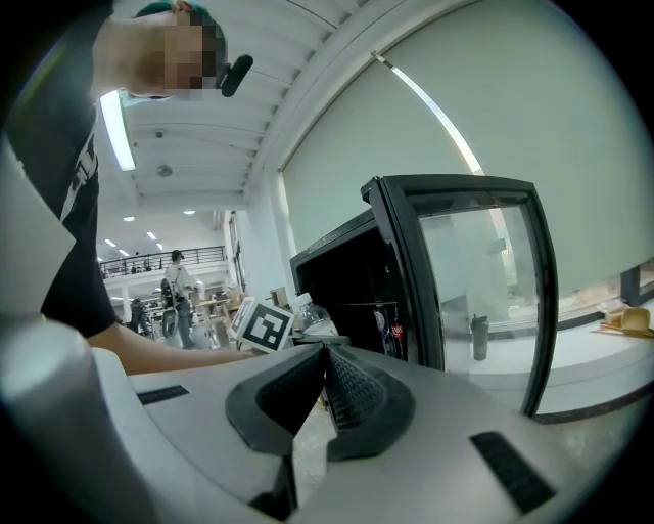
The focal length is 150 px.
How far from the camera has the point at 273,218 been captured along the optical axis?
189.2 centimetres

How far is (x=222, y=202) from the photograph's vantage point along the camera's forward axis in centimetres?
252.5

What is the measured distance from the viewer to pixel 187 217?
365.3cm

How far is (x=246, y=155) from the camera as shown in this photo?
1.945 m

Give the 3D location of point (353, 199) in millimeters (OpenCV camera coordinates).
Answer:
(211, -522, 1209)

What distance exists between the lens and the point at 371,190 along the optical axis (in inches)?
7.01

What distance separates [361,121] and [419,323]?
1.537m

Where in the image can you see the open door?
(480, 275)

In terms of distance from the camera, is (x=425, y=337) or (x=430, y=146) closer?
(x=425, y=337)

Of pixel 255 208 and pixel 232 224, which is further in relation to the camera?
pixel 232 224

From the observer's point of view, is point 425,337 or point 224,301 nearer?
point 425,337

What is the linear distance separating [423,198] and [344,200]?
3.997 ft

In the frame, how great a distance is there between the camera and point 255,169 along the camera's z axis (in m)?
2.114

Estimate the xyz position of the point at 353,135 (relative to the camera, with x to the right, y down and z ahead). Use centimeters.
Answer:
(22.1, -109.0, 110.1)

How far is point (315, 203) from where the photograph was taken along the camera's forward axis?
5.184 feet

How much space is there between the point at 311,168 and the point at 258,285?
2222 millimetres

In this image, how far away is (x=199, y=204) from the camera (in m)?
2.269

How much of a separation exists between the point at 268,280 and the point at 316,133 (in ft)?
6.795
